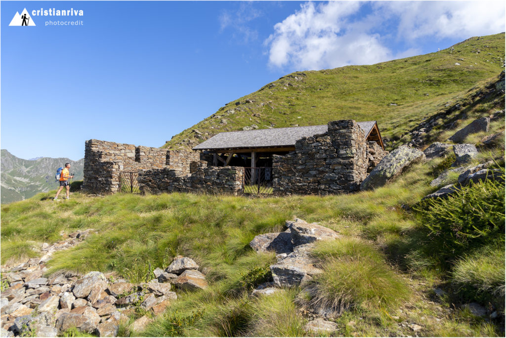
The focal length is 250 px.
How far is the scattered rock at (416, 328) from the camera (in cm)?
287.5
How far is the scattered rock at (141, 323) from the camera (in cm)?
449.6
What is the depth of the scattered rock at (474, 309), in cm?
292.6
